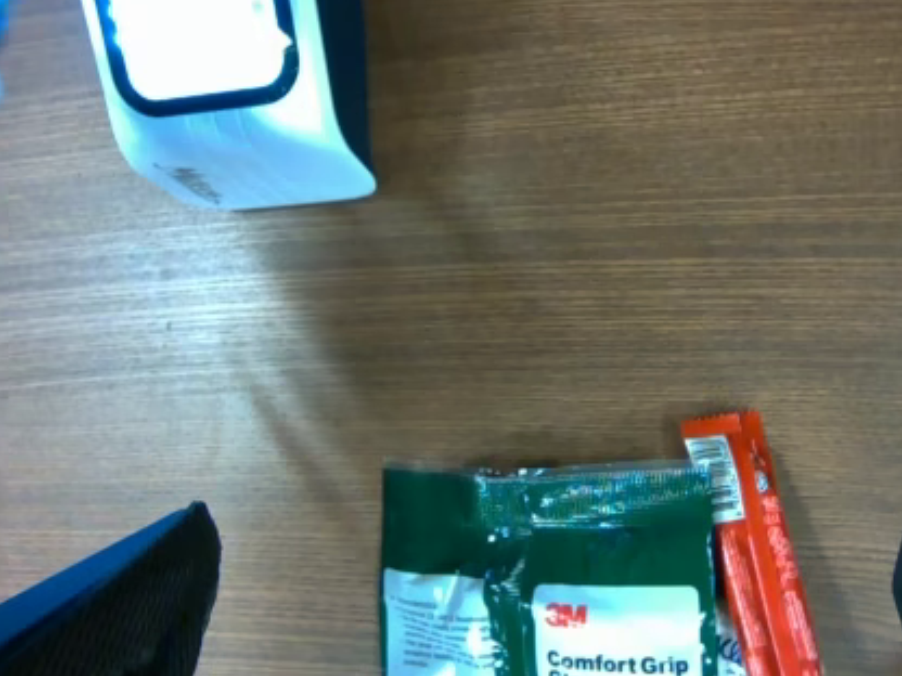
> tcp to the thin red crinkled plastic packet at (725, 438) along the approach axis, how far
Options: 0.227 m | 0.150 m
0.150 m
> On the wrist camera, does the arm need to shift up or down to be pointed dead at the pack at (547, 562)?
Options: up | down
down
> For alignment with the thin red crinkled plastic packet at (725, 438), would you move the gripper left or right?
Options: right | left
right
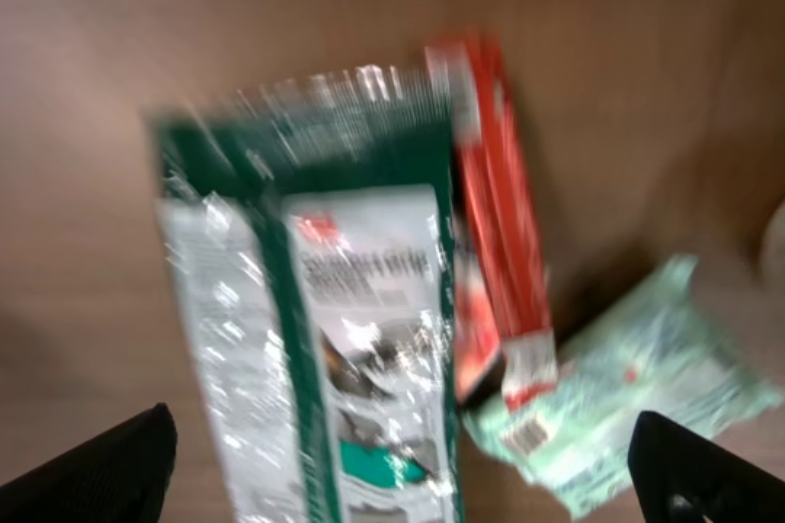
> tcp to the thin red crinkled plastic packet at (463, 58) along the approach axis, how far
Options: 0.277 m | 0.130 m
0.130 m
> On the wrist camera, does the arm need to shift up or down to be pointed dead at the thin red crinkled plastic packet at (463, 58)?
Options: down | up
up
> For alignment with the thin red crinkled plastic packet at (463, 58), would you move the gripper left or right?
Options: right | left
right
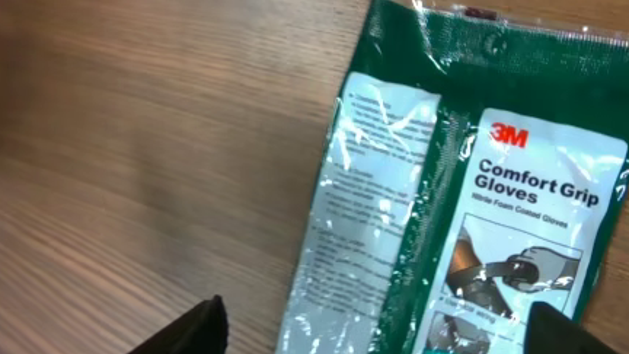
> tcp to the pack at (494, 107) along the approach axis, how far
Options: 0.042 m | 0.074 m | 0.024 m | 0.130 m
0.130 m
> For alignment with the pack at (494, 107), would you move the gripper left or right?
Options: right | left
right
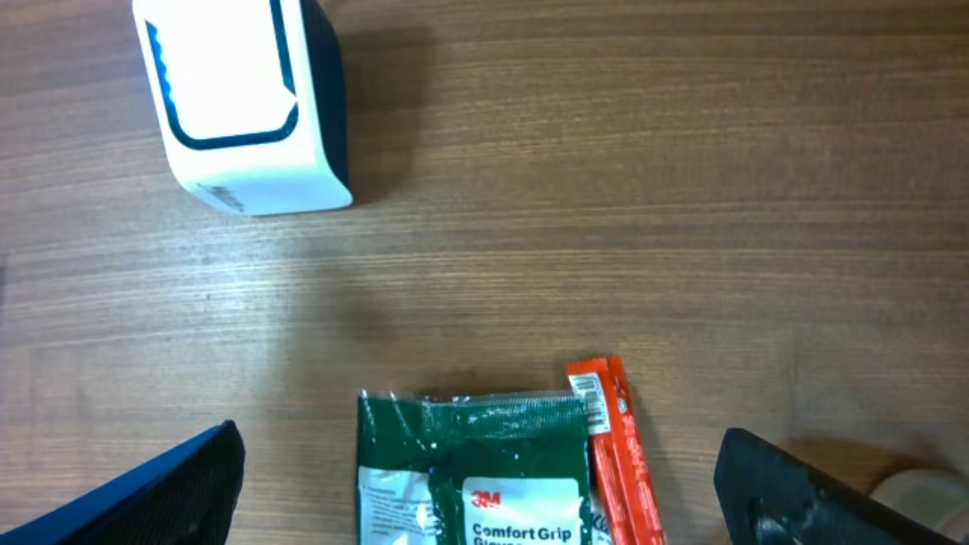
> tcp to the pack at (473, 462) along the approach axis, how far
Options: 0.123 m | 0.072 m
0.123 m
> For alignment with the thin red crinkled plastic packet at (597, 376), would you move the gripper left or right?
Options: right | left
right
